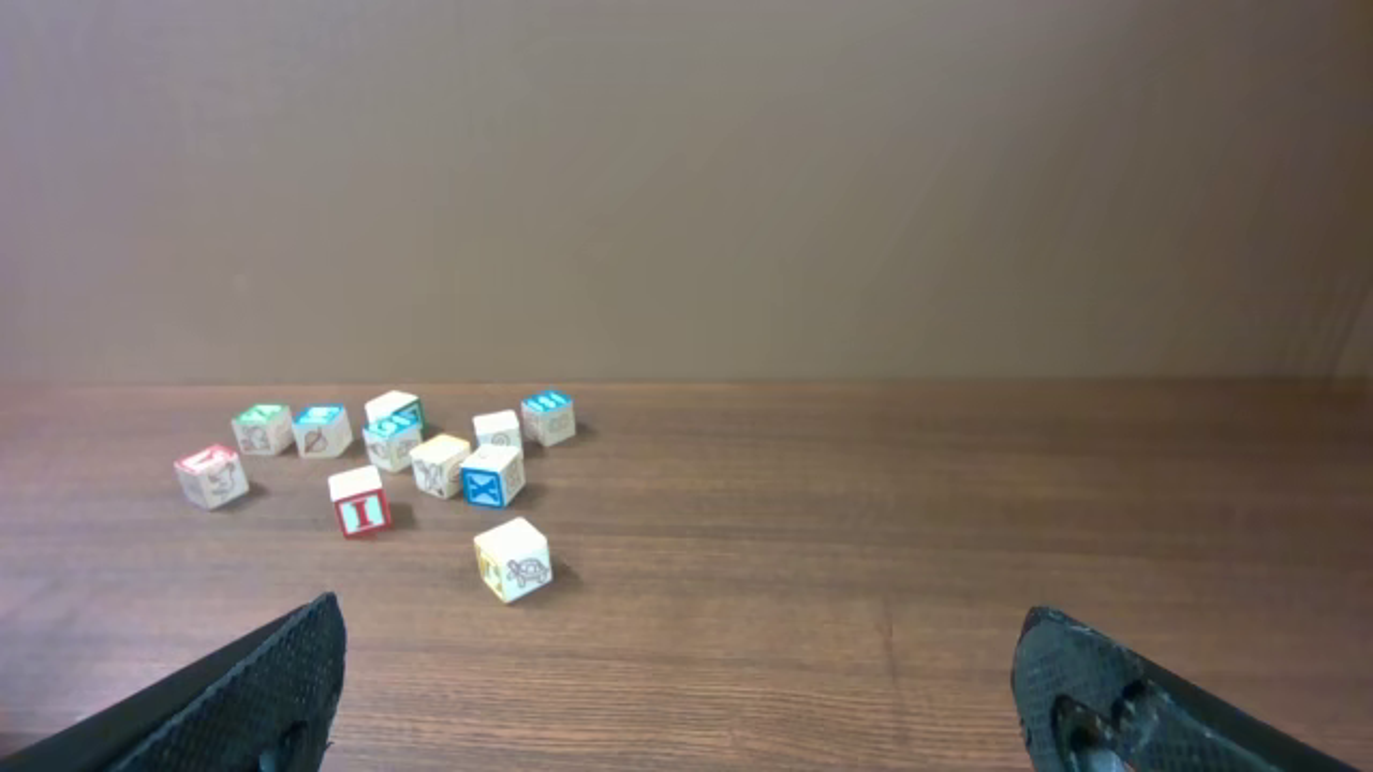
Side to side, the width of the cream cube seen at [440, 453] is about 1.4 in.
Measured from the camera, the green-faced cube seen at [264, 436] is 21.0 in away.
The 3D distance between the green-faced cube seen at [264, 436] and the cream cube seen at [440, 453] comes to 6.7 in.
